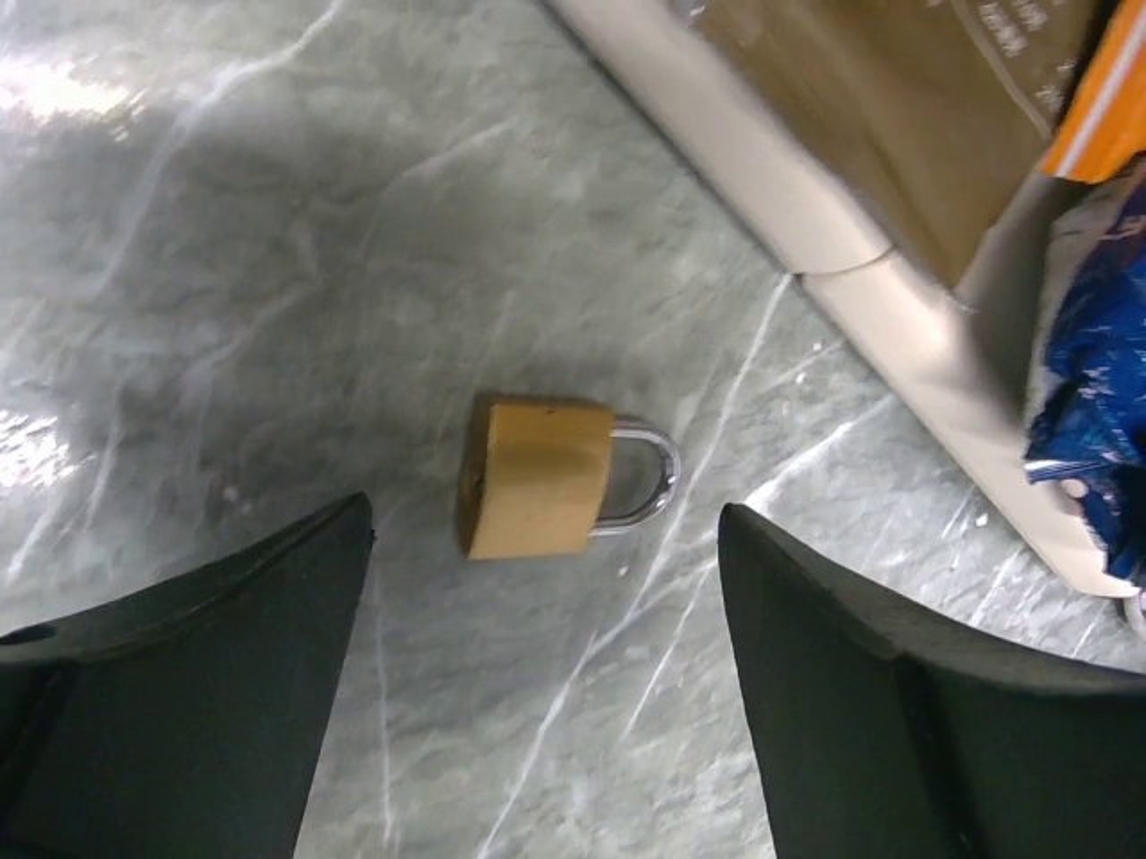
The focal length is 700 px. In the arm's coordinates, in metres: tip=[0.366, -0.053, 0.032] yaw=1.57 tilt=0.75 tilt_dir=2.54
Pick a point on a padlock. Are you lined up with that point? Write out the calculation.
Padlock: at (538, 476)
Going straight down, the gripper lands at: (528, 505)
Gap right in the picture ≈ 0.002 m
Gap up in the picture ≈ 0.006 m
Picture right, in the arm's axes = (cos(yaw), sin(yaw)) = (cos(1.57), sin(1.57)) = (0.001, 1.000)
Picture up, in the arm's axes = (-sin(yaw), cos(yaw)) = (-1.000, 0.001)
Move = gap right × picture right + gap up × picture up = 0.002 × (0.001, 1.000) + 0.006 × (-1.000, 0.001) = (-0.006, 0.002) m
Target = tip + move = (0.366, -0.053) + (-0.006, 0.002) = (0.360, -0.051) m
Distance to move = √((-0.006)² + 0.002²) = 0.006 m
Lined up (within 0.02 m)? 0.006 < 0.02, so yes
